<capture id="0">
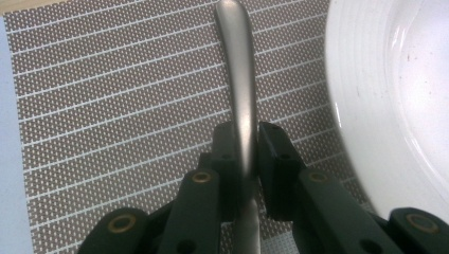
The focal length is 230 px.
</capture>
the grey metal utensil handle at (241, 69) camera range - 10.6 centimeters
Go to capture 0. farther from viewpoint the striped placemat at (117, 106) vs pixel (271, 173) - The striped placemat at (117, 106)
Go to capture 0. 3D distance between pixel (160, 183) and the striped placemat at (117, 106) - 4.5 centimeters
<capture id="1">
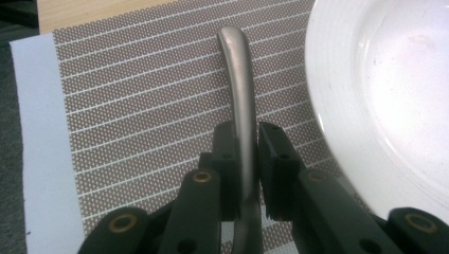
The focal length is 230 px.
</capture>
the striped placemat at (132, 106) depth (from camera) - 14.4 centimeters
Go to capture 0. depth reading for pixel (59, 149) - 11.1 centimeters
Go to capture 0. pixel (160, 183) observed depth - 10.8 centimeters
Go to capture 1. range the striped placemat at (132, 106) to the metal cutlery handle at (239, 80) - 7.9 centimeters
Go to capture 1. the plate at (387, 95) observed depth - 14.2 centimeters
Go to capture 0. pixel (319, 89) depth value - 12.1 centimeters
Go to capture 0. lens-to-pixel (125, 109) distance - 11.5 centimeters
